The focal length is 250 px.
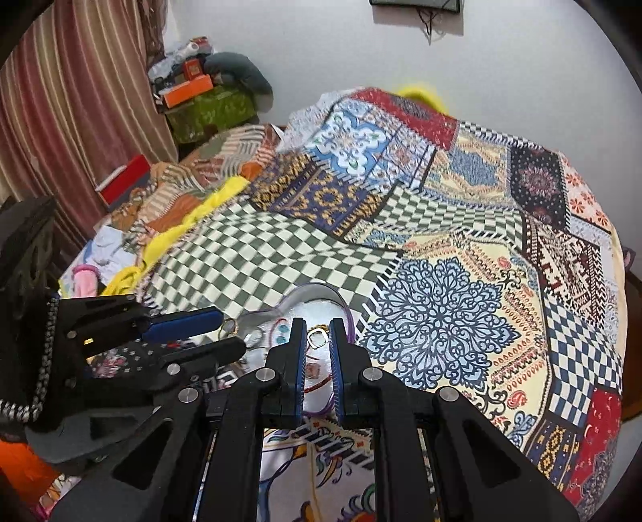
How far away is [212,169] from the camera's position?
809 mm

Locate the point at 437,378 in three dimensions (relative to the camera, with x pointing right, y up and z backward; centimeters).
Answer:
(9.0, -8.1, -14.8)

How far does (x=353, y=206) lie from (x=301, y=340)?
0.872 ft

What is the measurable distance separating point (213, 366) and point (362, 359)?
0.08m

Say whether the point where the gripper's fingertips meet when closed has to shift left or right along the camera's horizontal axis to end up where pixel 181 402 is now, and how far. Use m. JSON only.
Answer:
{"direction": "left", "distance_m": 0.041}

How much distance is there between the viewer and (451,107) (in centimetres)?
85.5

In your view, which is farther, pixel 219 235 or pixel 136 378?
pixel 219 235

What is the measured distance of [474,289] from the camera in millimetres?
187

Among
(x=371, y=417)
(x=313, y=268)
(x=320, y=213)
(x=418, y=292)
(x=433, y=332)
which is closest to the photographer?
(x=371, y=417)

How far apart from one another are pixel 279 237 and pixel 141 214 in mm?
632

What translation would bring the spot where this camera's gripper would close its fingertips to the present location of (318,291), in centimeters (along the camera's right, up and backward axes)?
(0.4, 1.6, -6.4)

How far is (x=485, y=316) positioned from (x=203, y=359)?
20.9 cm

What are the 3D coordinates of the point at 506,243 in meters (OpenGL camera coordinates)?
(0.212, 0.024, -0.209)

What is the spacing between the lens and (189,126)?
118.7cm

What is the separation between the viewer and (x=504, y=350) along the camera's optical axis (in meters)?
0.14

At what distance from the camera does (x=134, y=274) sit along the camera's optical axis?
1.580ft

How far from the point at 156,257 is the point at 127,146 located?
1.47 meters

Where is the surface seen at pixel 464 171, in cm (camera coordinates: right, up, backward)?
(29.2, 18.0, -38.6)

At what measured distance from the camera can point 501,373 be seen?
125 millimetres

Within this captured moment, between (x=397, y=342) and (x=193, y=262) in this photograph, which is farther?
(x=193, y=262)

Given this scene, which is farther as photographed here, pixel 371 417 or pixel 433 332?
pixel 433 332

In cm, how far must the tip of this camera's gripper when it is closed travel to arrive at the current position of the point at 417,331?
9.5

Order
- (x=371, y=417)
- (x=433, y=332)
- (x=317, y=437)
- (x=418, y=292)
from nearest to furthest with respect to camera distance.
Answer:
(x=371, y=417)
(x=317, y=437)
(x=433, y=332)
(x=418, y=292)

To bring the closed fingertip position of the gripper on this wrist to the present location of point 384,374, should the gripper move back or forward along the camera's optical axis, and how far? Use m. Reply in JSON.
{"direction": "back", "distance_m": 0.053}

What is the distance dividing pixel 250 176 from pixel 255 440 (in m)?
0.79

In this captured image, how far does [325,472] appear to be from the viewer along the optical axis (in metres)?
0.11

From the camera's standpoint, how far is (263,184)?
389 millimetres
